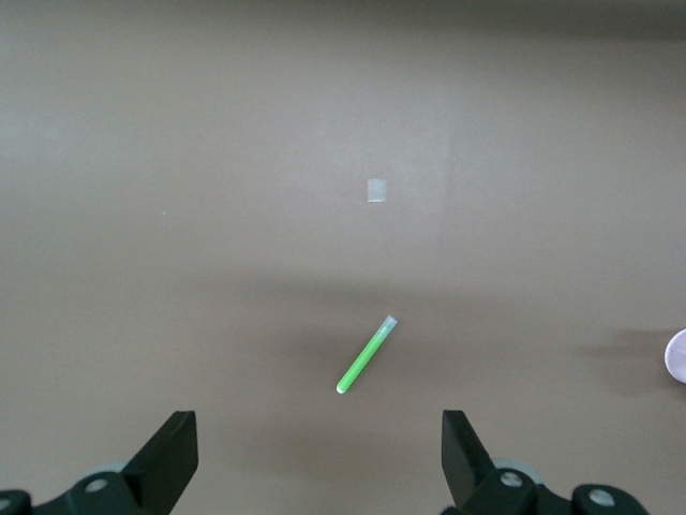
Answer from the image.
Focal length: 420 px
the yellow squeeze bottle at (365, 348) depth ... yellow squeeze bottle not visible
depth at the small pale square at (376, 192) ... 55.8 cm
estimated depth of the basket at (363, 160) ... basket not found
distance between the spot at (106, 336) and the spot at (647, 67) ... 82.1 cm
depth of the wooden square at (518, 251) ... no wooden square in view
